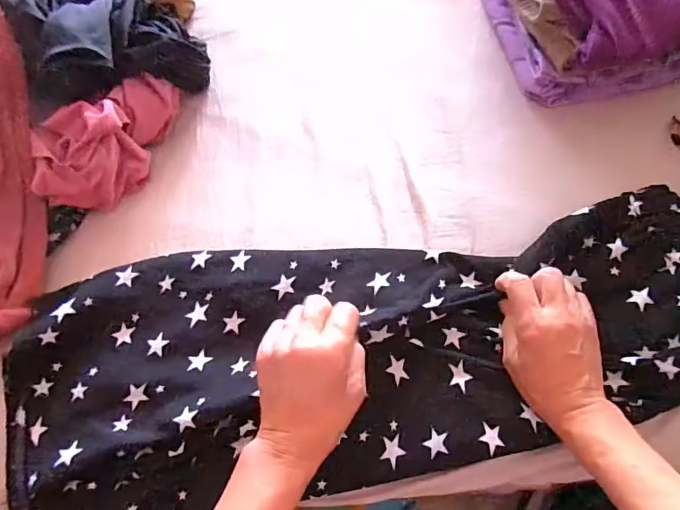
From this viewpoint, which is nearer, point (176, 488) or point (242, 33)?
point (176, 488)

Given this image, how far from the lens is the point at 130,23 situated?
1.930 ft

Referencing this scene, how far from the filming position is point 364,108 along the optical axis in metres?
0.60

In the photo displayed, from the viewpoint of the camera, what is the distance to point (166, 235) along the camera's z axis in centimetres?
55.2

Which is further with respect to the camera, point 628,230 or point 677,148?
point 677,148

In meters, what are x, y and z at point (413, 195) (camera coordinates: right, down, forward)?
(0.083, -0.066, 0.523)

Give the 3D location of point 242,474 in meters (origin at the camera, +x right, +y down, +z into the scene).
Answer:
(-0.069, 0.157, 0.341)

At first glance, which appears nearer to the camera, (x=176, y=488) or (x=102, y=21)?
(x=176, y=488)

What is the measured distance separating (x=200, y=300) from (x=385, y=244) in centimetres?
19.9

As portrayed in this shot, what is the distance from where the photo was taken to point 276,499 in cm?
32.2

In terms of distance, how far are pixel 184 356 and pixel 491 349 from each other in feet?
0.97

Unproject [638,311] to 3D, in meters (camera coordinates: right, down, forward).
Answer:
(0.272, 0.051, 0.409)

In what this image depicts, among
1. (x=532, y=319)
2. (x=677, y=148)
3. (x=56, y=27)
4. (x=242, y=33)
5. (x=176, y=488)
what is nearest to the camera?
(x=532, y=319)

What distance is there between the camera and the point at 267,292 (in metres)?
0.48

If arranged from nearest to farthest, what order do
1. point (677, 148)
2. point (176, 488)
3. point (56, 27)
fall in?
1. point (176, 488)
2. point (677, 148)
3. point (56, 27)

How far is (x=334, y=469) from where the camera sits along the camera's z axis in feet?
1.34

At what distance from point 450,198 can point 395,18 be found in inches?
12.83

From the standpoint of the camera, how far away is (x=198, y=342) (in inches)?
18.75

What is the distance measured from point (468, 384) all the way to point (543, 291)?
0.348 ft

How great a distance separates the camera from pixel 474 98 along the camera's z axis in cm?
57.7

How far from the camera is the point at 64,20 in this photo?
566 millimetres

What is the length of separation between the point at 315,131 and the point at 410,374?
1.069ft

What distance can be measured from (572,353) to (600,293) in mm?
87
